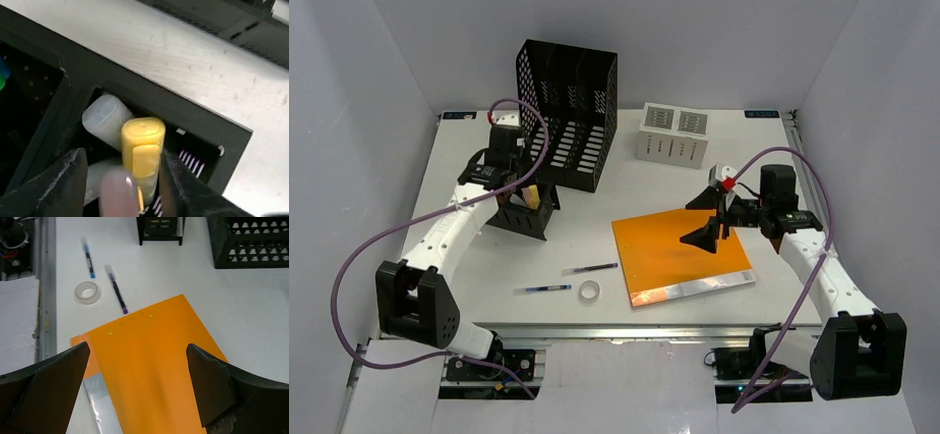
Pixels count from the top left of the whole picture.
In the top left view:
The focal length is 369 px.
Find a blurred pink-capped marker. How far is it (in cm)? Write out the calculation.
Pixel: (118, 206)
Opposite edges: (98, 204), (138, 200)
Size in pixels = √((138 − 98)² + (204 − 200)²) = 40 px
Physical size ≈ 2.2 cm
Distance from the camera = focal length × physical size / size in pixels = 369 × 2.2 / 40 = 20.3 cm
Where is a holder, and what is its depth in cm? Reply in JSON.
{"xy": [77, 67], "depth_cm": 18.9}
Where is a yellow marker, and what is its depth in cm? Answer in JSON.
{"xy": [142, 144], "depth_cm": 19.3}
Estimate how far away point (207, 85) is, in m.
0.324
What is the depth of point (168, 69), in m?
0.322
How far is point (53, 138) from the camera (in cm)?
18.9
